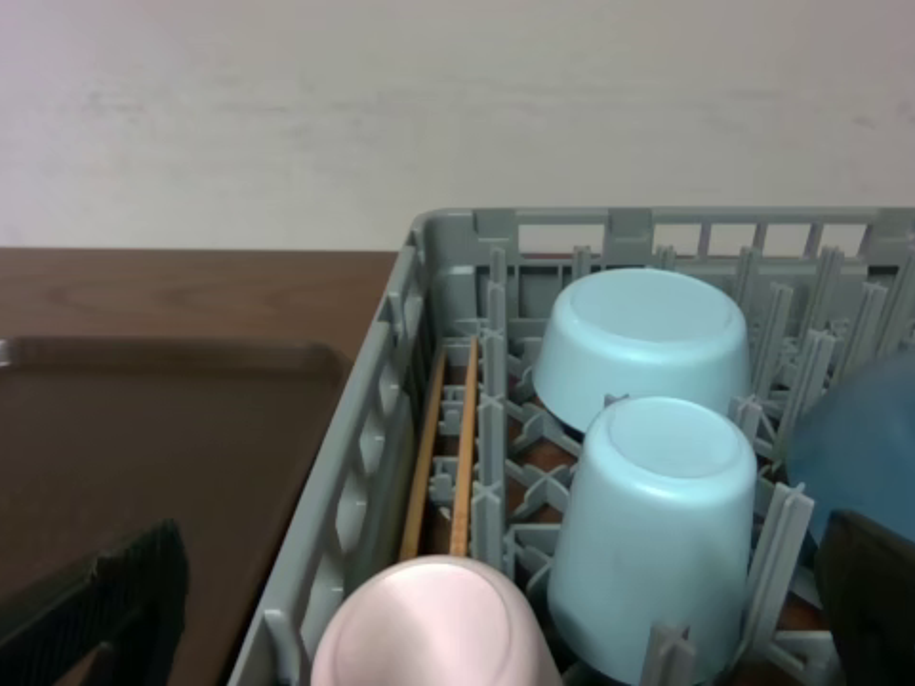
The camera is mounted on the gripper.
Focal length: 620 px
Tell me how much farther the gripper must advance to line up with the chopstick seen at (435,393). 0.254 m along the approach axis.
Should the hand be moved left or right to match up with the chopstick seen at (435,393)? Left.
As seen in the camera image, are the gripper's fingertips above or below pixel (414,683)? The gripper's fingertips appear above pixel (414,683) in the camera image.
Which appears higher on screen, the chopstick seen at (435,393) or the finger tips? In the image, the chopstick seen at (435,393) appears higher than the finger tips.
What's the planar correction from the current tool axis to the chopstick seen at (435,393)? To center the chopstick seen at (435,393) on the tool axis, the gripper moves 0.043 m left and 0.113 m down.
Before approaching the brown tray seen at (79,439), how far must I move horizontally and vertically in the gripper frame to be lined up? It's 0.257 m left and 0.137 m down in the gripper's frame.
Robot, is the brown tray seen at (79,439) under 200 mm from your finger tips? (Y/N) N
